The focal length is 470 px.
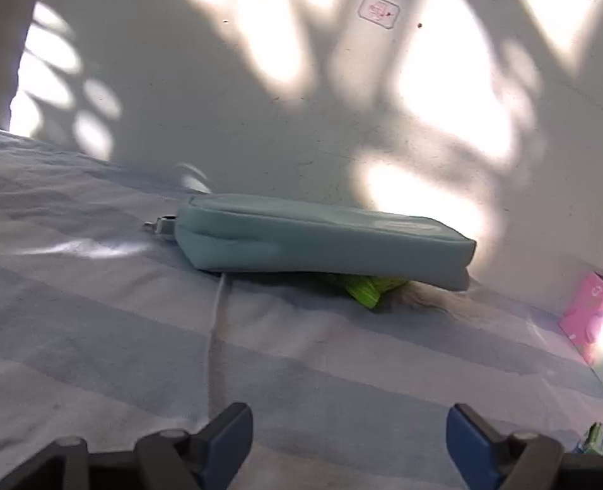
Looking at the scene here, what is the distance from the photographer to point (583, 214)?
1.472ft

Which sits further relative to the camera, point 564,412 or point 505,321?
point 505,321

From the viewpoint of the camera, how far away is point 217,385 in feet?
0.652

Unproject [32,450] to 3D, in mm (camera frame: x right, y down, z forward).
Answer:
(-96, 67, 133)

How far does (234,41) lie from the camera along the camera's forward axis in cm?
40.2

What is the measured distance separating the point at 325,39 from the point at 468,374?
0.308m

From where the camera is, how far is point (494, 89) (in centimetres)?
40.7

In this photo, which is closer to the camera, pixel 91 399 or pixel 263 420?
pixel 91 399

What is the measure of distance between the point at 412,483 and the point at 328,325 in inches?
4.70

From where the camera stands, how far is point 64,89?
41.8 cm

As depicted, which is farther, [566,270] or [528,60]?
[566,270]

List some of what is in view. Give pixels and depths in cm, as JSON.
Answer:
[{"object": "sheet", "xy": [44, 307], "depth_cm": 20.6}, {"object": "green packet", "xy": [368, 291], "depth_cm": 30.9}, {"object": "light teal pouch", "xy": [321, 241], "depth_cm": 29.4}]

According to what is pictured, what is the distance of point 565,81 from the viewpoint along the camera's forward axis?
39.7cm

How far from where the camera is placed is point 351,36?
1.302ft

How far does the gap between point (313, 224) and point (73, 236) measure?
154 millimetres

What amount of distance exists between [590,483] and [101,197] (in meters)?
0.361

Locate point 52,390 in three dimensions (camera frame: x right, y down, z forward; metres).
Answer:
(-0.100, 0.054, 0.162)

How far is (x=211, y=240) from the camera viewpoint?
292mm
